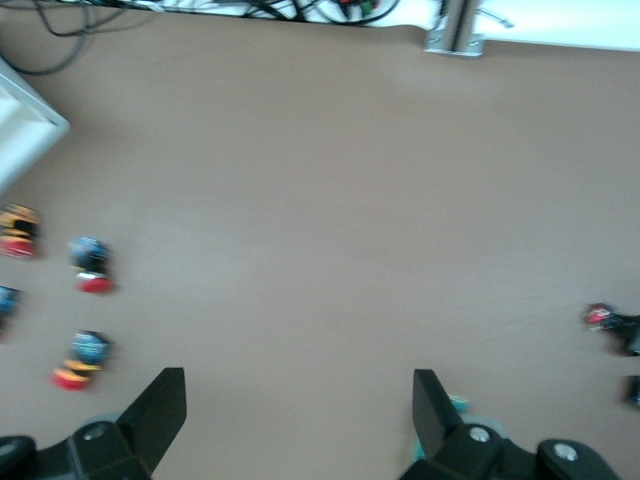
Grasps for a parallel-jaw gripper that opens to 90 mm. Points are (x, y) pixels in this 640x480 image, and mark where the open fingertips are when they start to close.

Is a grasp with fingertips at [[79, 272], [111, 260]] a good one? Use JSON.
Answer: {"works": true}

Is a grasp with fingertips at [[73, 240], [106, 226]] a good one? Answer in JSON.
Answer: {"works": false, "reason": "misses"}

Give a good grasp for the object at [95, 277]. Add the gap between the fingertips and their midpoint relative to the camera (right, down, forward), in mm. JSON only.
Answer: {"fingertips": [[76, 272], [113, 261]], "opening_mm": 60, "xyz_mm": [-340, 34, 574]}

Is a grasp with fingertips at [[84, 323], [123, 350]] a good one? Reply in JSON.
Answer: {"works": true}

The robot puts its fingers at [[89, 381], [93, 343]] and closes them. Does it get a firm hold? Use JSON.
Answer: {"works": false, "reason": "too_narrow"}

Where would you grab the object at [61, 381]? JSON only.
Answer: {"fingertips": [[72, 345], [111, 376]]}

